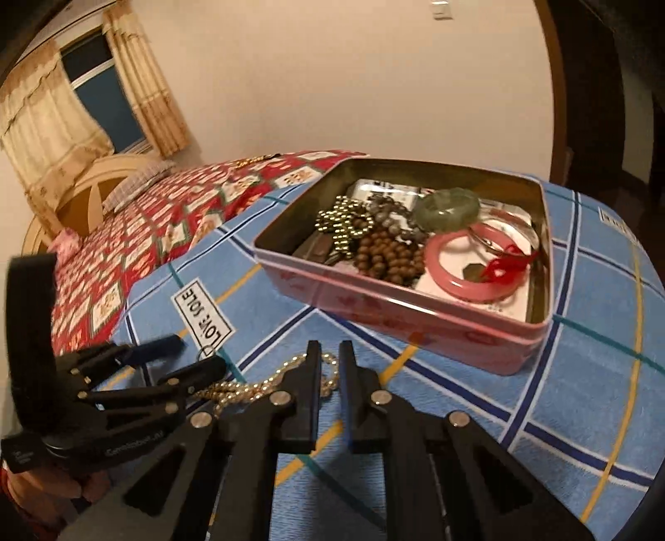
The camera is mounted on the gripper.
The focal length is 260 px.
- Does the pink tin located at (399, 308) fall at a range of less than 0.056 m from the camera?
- No.
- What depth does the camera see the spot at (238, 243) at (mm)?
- 274 mm.
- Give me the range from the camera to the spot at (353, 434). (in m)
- 0.066 m or so.
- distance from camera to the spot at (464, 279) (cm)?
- The depth is 16.0 cm.
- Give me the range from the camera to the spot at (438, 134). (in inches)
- Close to 39.7 in.
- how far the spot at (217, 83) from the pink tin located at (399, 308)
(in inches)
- Somewhere around 96.0 in.
